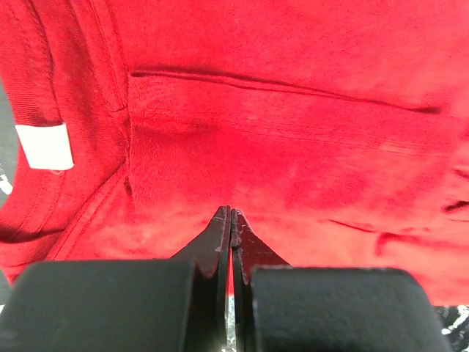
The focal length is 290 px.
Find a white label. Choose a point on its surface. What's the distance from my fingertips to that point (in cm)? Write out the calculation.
Where the fingertips would meet: pixel (231, 215), depth ~ 14.9 cm
White label: pixel (46, 144), depth ~ 15.0 cm
Ahead = object depth - fingertip depth = 15.0 - 14.9 = 0.1 cm
Right of the fingertips ~ -9.8 cm
Down from the fingertips ~ -3.7 cm
Total distance = sqrt(ahead**2 + right**2 + down**2) = sqrt(0.1**2 + (-9.8)**2 + (-3.7)**2) = 10.5 cm
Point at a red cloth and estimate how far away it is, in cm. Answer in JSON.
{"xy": [313, 116], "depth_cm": 16.4}
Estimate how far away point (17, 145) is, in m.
0.15
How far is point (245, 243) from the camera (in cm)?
9.6
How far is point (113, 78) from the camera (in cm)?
14.3
